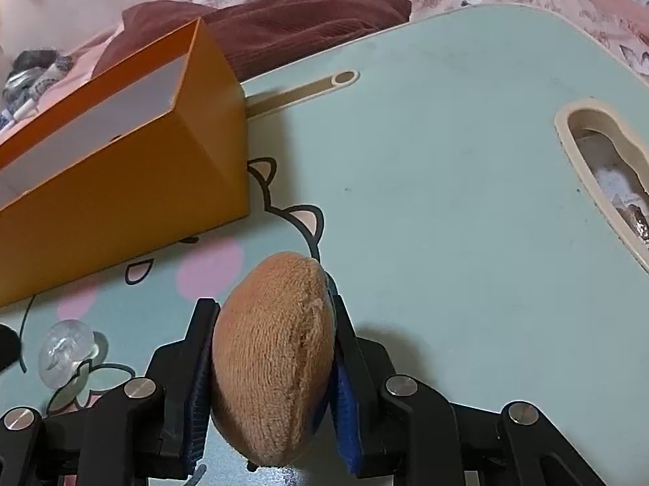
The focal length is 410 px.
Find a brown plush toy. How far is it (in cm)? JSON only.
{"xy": [274, 332], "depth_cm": 8.6}
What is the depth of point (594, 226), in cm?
11.3
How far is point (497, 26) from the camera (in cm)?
21.7
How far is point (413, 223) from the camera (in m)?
0.15
